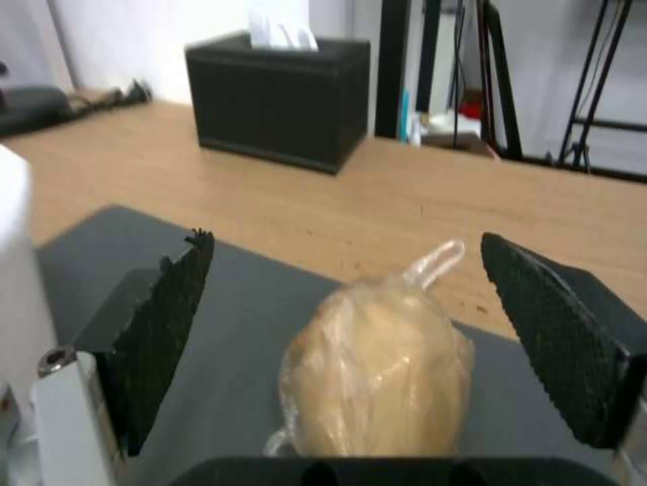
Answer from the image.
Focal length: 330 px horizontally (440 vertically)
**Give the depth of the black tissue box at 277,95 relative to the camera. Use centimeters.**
Estimated at 37 cm.

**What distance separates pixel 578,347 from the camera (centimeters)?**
Somewhere near 8 cm.

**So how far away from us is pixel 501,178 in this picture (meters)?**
Looks like 0.34 m.

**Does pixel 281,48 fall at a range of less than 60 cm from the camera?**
Yes.

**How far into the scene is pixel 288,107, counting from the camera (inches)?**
Close to 15 in.

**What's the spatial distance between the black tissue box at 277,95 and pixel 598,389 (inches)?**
The distance is about 14 in.

